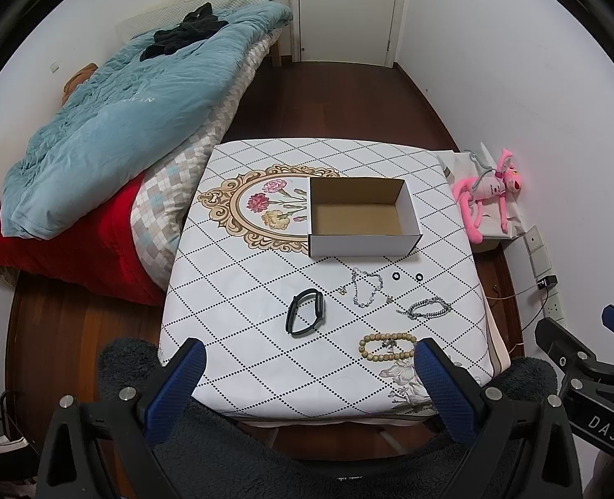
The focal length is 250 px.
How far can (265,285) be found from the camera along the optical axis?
407 mm

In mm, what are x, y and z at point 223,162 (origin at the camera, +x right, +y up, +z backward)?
(-198, 208, -554)

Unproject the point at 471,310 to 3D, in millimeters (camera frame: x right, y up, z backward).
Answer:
(293, -103, -373)

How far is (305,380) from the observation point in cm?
33.4

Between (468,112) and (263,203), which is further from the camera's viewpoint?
(468,112)

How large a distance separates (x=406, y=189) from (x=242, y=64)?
85.8cm

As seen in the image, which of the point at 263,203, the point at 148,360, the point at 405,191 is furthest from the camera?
the point at 263,203

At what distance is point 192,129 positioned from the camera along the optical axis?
1.852 feet

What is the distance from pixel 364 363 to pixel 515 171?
90.3cm

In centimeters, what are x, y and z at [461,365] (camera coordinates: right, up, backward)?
(26.0, -18.9, -33.3)

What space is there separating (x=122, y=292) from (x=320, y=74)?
2.036 metres

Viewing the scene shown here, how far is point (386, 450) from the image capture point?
1.953 feet

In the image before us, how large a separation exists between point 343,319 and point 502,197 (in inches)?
33.80

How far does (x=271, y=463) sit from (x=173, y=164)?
62.8 centimetres

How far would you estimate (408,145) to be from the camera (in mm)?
1265

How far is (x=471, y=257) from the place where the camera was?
1.396 feet

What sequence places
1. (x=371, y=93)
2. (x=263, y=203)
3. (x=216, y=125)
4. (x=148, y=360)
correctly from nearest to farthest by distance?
(x=148, y=360) → (x=263, y=203) → (x=216, y=125) → (x=371, y=93)

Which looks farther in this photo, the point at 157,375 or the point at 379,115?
the point at 379,115

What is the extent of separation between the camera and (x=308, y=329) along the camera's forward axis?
0.367 meters

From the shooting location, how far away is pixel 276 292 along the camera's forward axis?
1.315 ft

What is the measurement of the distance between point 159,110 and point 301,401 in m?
0.664

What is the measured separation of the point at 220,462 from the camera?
0.749 feet

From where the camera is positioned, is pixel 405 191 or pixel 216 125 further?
pixel 216 125
